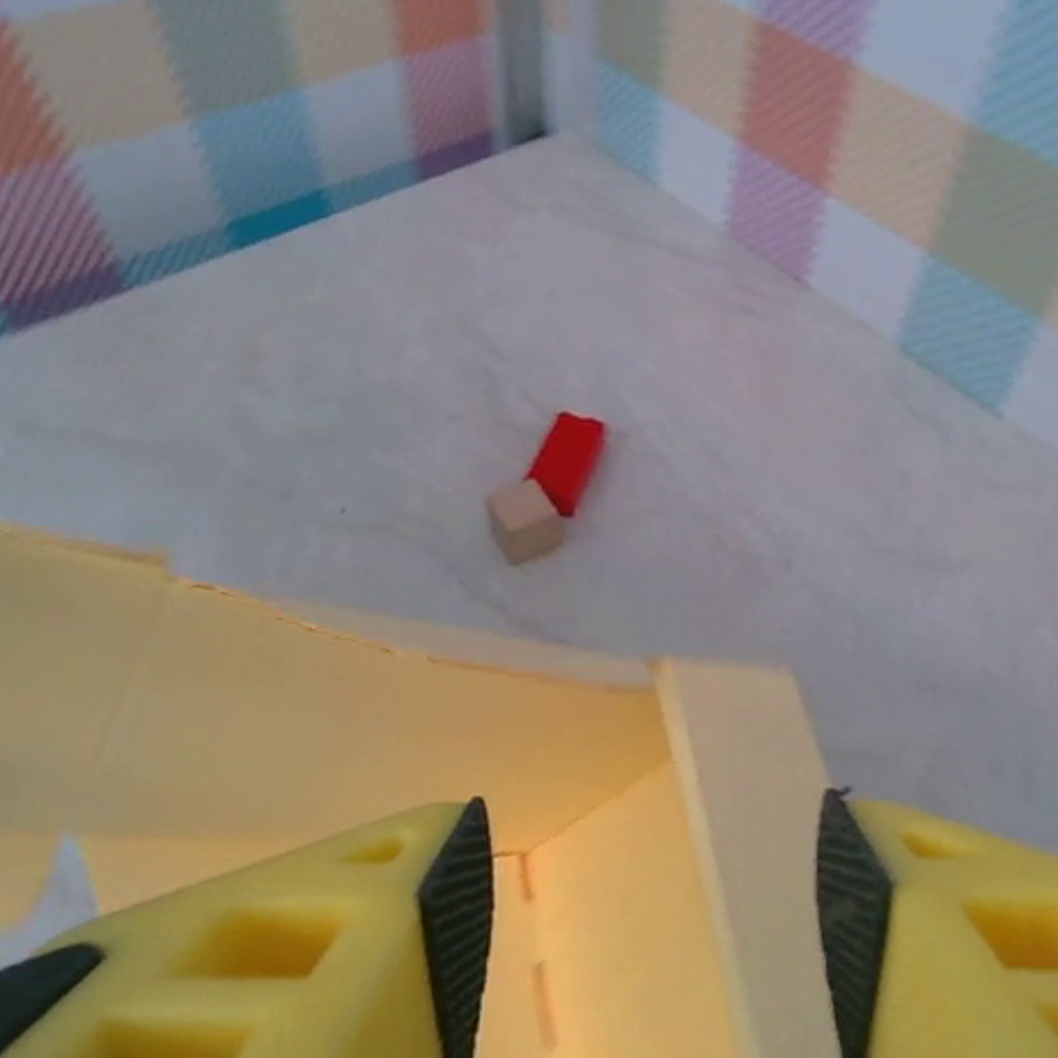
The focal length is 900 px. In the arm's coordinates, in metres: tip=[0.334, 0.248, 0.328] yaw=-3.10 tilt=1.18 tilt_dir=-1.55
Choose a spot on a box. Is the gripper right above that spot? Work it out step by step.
Box: at (744, 806)
Where the gripper would land: below the picture
Gap right in the picture ≈ 0.024 m
Gap up in the picture ≈ 0.043 m
Picture right, in the arm's axes = (cos(yaw), sin(yaw)) = (cos(-3.10), sin(-3.10)) = (-0.999, -0.042)
Picture up, in the arm's axes = (-sin(yaw), cos(yaw)) = (0.042, -0.999)
Move = gap right * picture right + gap up * picture up = 0.024 * (-0.999, -0.042) + 0.043 * (0.042, -0.999) = (-0.022, -0.044) m
Target = tip + move = (0.334, 0.248) + (-0.022, -0.044) = (0.312, 0.204) m
Length of the move = sqrt((-0.022)^2 + (-0.044)^2) = 0.049 m
Lined up (within 0.02 m)? 0.049 >= 0.02, so no
